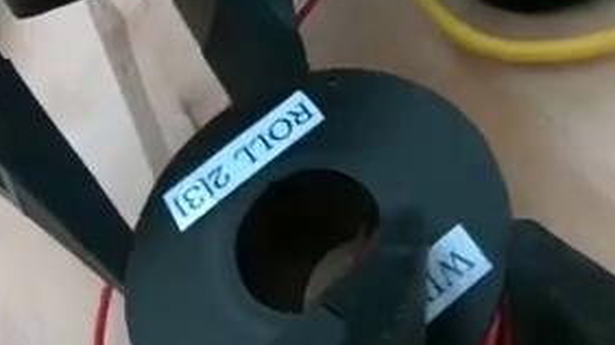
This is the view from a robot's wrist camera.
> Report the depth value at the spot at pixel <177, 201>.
13.1 centimeters
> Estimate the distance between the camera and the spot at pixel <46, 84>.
25.4 centimeters
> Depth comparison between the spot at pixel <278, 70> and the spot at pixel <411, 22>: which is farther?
the spot at pixel <411, 22>
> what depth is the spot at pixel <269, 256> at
13.1 centimeters
